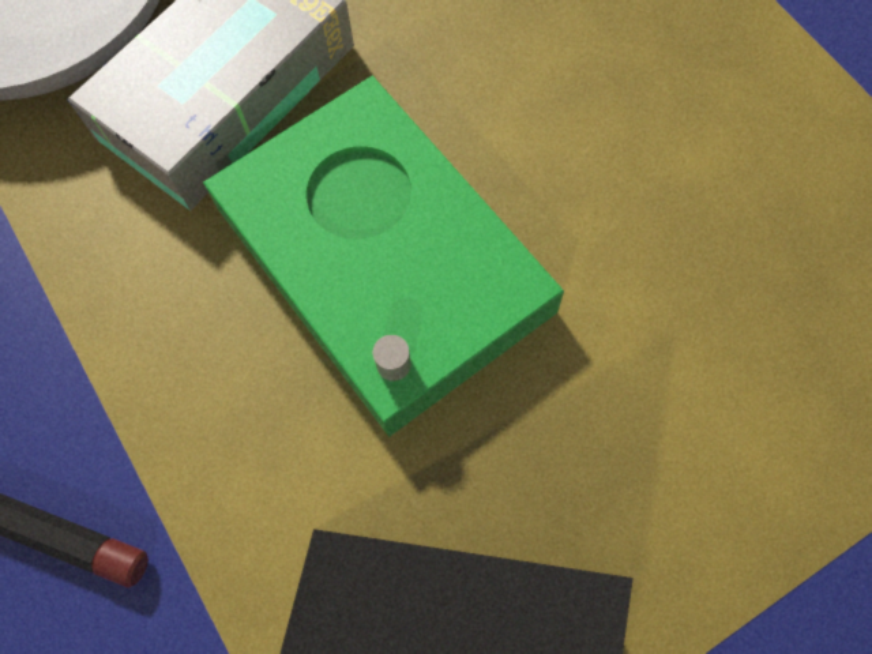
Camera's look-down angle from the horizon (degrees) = 69
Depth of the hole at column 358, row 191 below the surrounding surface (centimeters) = 0.3
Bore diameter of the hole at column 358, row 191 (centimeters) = 3.4
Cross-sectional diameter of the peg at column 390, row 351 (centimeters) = 1.0
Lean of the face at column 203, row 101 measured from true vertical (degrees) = 90
